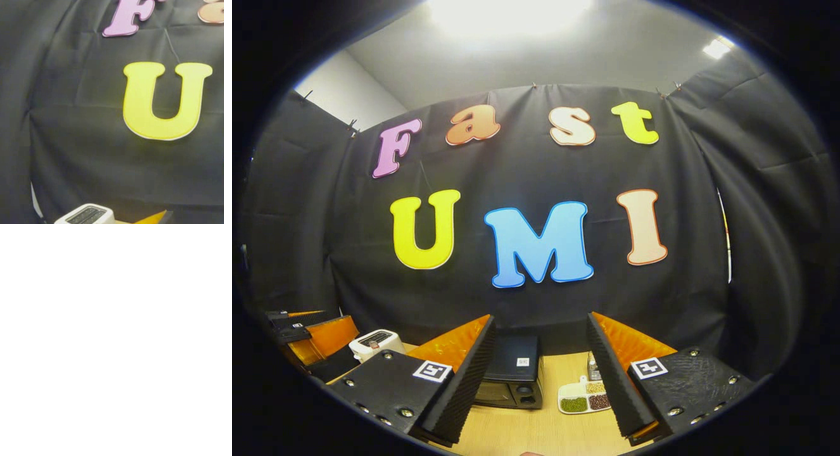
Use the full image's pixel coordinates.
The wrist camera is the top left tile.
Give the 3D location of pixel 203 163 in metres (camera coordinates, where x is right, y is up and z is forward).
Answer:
(0.353, -0.241, 0.681)

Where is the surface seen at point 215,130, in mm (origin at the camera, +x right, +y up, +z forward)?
(403, -85, 669)

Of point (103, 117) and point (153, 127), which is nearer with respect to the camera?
point (153, 127)

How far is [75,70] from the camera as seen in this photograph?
37.07 inches

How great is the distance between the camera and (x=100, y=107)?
0.865 m

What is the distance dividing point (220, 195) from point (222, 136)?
29.4 cm

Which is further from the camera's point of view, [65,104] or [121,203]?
[65,104]

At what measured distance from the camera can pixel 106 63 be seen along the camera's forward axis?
34.78 inches

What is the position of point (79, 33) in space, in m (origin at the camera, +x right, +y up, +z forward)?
(-0.225, 0.460, 0.978)

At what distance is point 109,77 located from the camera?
866 mm

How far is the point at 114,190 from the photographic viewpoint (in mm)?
824

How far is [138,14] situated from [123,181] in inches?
35.06

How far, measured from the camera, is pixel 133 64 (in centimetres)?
81.2

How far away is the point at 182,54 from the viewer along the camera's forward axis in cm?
75.1

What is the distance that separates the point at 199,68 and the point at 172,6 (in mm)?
413

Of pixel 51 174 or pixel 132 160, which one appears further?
pixel 51 174

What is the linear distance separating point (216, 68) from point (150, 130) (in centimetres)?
40.0

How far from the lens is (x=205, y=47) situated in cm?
70.5

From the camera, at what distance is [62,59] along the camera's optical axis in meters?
0.985

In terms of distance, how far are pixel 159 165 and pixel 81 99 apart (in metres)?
0.484

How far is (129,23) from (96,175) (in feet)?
2.668
